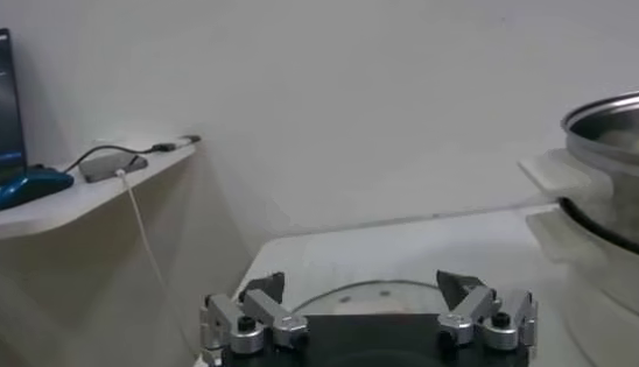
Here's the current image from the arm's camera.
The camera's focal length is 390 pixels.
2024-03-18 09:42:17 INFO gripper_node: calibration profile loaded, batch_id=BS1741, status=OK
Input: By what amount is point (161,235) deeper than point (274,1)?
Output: 16.2 cm, approximately.
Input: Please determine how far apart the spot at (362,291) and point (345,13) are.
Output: Around 43.4 cm.
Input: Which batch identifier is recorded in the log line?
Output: The recorded batch identifier is BS1741.
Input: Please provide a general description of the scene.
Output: The view shows a robotic gripper with two metallic jaws in front of a white surface against a plain pale wall. A metal pot with light-coloured handles stands on the right. On the left, a white shelf holds part of a dark screen, a blue object and a small grey device with cables.
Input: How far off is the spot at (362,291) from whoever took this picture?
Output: Estimated at 51.9 cm.
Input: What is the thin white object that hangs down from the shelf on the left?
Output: It is a white cable.
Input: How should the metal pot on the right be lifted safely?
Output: It should be grasped by its light-coloured side handles and kept level, with care taken in case it is hot.
